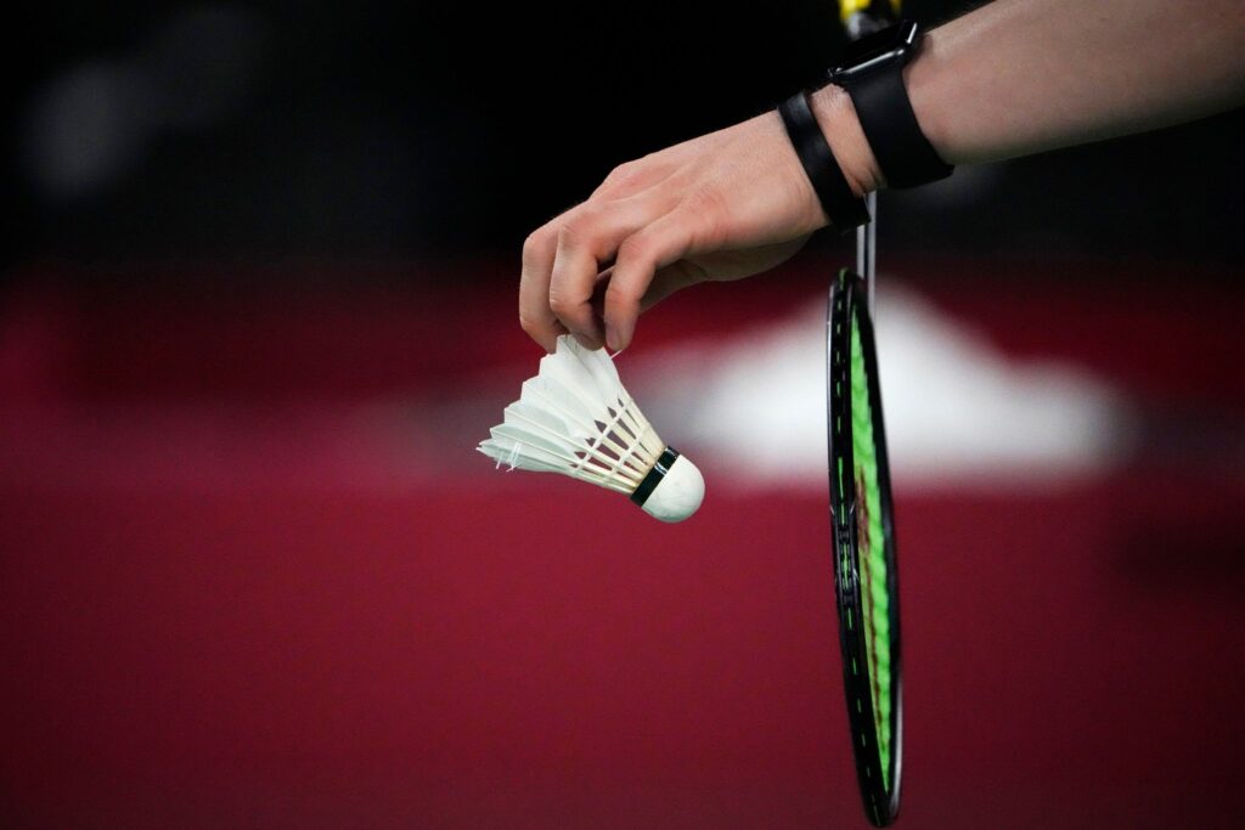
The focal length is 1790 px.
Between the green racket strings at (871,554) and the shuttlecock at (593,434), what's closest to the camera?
the shuttlecock
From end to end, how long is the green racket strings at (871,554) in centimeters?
21.8 cm
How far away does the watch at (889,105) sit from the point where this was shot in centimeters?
65.7 cm
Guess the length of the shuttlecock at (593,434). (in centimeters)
8.5 cm
